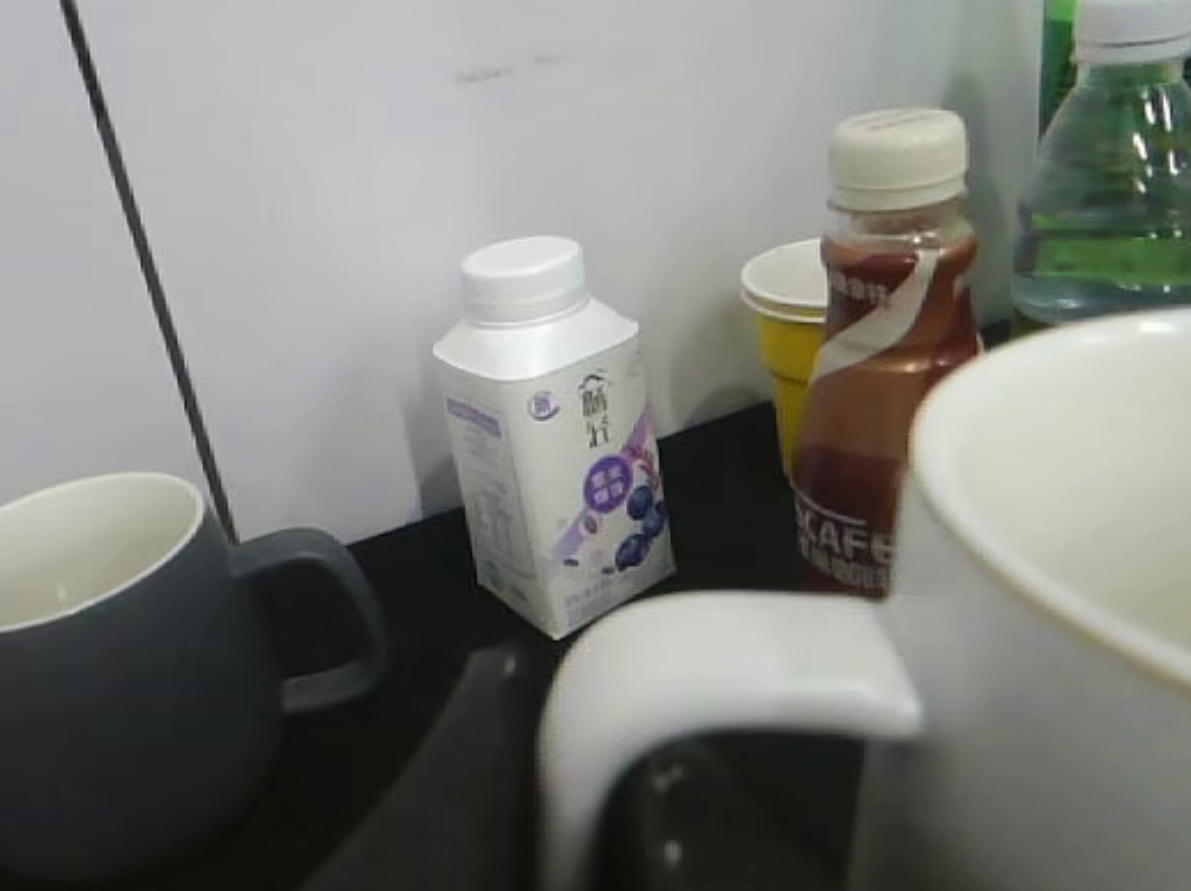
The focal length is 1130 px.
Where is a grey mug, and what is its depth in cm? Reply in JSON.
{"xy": [84, 666], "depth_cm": 27.5}
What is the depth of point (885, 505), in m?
0.29
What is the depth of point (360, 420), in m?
0.43
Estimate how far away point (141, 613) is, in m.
0.28
